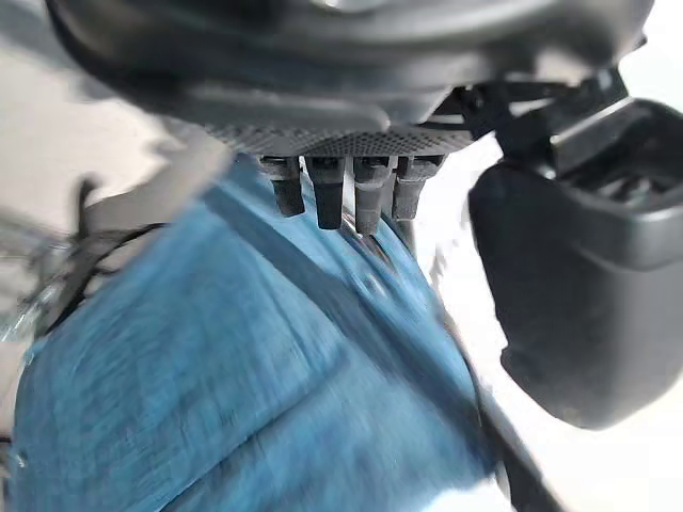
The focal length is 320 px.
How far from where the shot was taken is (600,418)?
0.09 meters

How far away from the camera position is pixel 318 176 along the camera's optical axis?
0.13 m

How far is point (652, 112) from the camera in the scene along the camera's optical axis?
0.168 ft

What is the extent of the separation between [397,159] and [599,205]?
0.08 m

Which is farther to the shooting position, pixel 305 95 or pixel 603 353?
pixel 603 353

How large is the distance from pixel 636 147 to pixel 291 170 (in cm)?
10.9

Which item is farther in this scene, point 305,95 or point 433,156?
point 433,156

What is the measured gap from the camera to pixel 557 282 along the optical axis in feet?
0.25

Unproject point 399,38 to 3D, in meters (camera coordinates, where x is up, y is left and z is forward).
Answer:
(0.033, -0.006, 0.047)

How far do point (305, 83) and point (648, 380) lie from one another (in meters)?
0.10

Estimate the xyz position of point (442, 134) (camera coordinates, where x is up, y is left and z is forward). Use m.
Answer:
(0.032, -0.021, 0.079)

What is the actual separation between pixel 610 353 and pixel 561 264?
2.6 cm

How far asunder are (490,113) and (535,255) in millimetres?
36

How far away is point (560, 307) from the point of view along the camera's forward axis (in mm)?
80

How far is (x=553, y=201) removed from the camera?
0.06 m

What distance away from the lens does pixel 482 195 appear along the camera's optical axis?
0.09 meters

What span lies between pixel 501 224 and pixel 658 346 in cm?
4.2

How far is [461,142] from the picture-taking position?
0.08m

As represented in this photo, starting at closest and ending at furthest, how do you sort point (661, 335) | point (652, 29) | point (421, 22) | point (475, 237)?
point (421, 22)
point (661, 335)
point (475, 237)
point (652, 29)

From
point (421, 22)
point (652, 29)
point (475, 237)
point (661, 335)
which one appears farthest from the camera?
point (652, 29)

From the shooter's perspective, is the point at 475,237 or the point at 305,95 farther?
the point at 475,237

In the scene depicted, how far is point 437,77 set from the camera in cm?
5.2

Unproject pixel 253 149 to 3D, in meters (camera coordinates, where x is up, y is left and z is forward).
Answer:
(0.033, 0.028, 0.090)
